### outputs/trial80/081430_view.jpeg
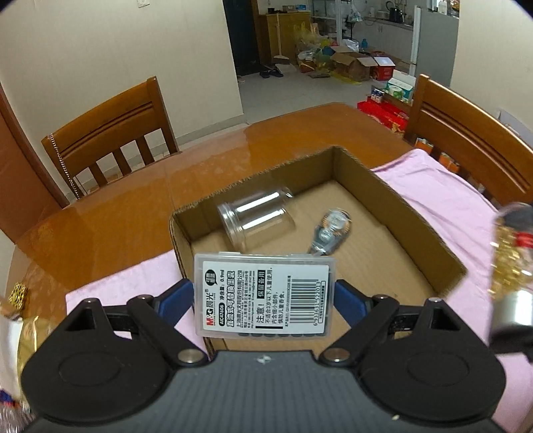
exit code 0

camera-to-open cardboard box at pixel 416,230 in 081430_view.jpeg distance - 24 centimeters
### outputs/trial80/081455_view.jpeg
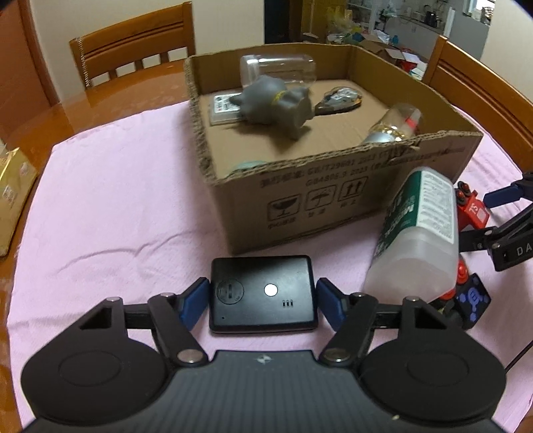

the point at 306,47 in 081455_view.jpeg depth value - 28 centimeters
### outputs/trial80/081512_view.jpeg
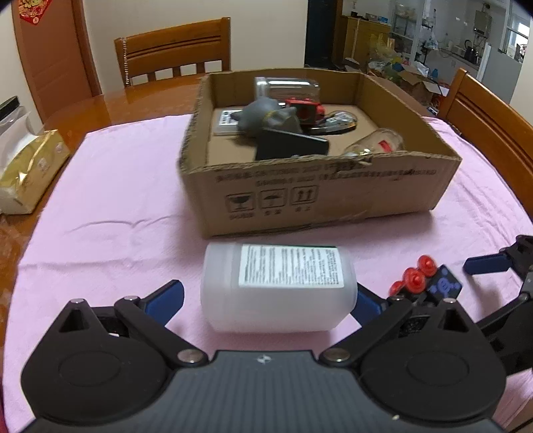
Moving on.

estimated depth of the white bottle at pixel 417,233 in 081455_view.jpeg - 11 centimeters
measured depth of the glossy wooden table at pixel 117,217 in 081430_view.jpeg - 40 centimeters
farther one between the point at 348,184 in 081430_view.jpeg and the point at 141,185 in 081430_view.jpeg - The point at 141,185 in 081430_view.jpeg
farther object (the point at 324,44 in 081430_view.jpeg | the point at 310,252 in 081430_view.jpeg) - The point at 324,44 in 081430_view.jpeg
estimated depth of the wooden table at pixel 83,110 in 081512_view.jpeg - 44 centimeters
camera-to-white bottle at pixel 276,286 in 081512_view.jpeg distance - 11 centimeters
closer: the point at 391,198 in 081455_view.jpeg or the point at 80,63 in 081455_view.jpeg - The point at 391,198 in 081455_view.jpeg
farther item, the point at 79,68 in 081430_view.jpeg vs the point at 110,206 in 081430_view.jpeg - The point at 79,68 in 081430_view.jpeg
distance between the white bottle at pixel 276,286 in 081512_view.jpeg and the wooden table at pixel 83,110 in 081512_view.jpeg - 63 centimeters
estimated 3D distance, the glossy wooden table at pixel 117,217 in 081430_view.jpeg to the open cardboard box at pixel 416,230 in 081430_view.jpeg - 47 centimeters
